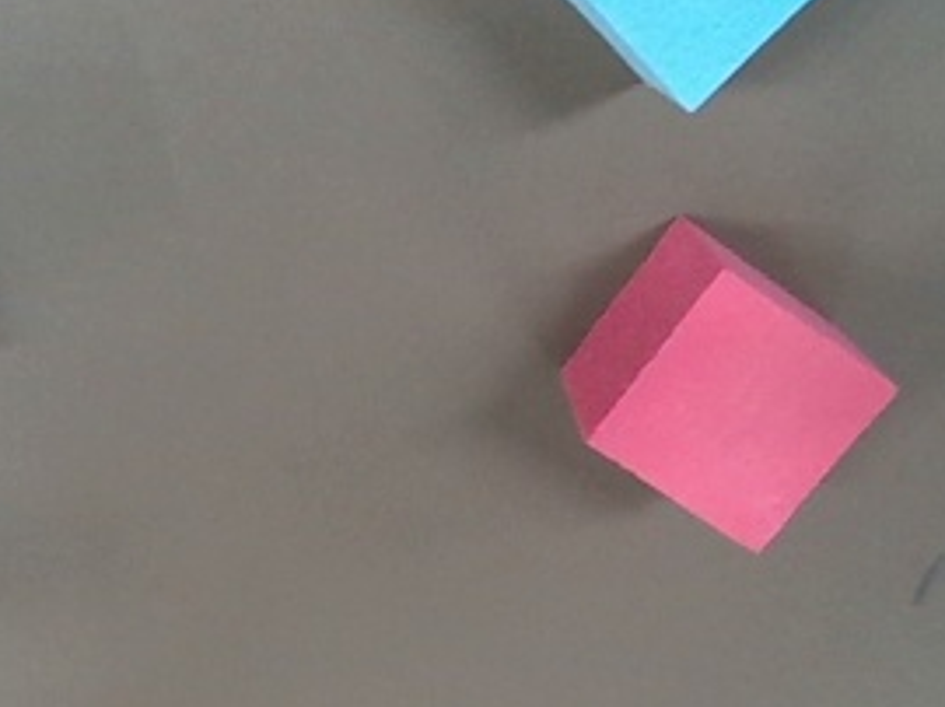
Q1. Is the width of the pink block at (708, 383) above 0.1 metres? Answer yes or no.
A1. No.

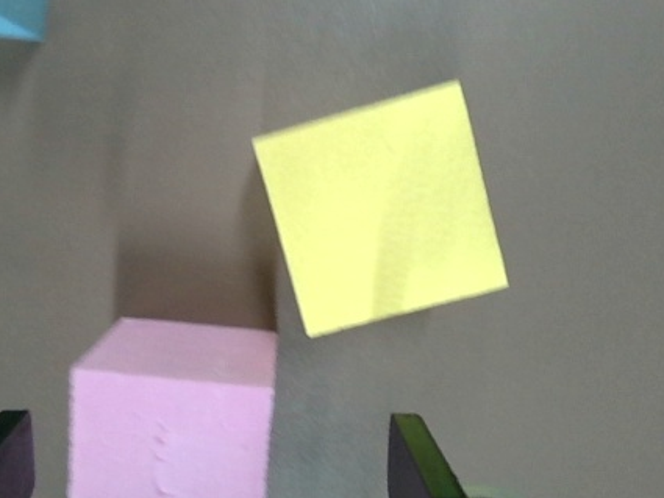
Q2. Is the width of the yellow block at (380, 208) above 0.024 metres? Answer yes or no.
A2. Yes.

